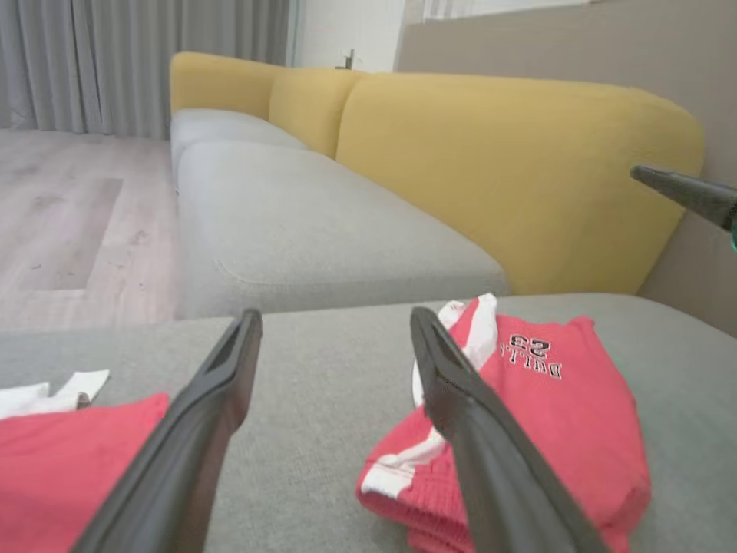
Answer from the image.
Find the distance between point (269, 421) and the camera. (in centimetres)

23.9 cm

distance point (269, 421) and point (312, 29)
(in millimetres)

2948 mm

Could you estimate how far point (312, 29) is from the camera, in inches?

101.1 in

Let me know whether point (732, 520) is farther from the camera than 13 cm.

yes

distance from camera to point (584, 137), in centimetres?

67.4 cm

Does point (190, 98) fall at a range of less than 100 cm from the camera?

no

